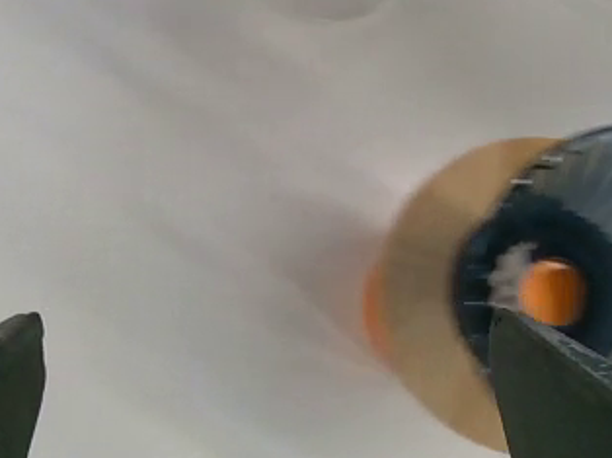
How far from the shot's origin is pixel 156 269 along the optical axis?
415 millimetres

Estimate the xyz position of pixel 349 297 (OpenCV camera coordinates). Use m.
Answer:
(0.024, 0.038, 0.422)

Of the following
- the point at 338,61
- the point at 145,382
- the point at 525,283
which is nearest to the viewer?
the point at 525,283

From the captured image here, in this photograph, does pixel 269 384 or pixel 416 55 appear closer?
pixel 269 384

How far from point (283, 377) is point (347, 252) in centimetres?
7.7

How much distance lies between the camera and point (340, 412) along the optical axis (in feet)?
1.361

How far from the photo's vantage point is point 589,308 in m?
0.284

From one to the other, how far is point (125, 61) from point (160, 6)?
3.8cm

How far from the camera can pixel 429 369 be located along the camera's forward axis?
283 millimetres

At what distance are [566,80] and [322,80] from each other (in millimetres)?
142

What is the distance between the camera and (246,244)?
0.421 metres

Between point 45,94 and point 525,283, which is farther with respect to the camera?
point 45,94

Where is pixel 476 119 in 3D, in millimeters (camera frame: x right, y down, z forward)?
(97, -62, 440)

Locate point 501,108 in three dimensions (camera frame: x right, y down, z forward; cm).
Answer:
(11.2, -6.9, 44.2)

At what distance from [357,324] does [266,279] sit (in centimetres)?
5.6

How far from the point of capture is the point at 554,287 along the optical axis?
0.929 ft

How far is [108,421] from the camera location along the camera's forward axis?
15.89 inches

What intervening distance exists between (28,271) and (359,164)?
0.192m

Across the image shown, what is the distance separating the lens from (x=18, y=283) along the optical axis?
408 mm

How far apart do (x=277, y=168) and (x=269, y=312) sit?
0.080 m

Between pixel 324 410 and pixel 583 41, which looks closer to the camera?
pixel 324 410

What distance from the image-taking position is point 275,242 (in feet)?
1.385

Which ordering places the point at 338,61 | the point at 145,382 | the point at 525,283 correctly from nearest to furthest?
the point at 525,283
the point at 145,382
the point at 338,61
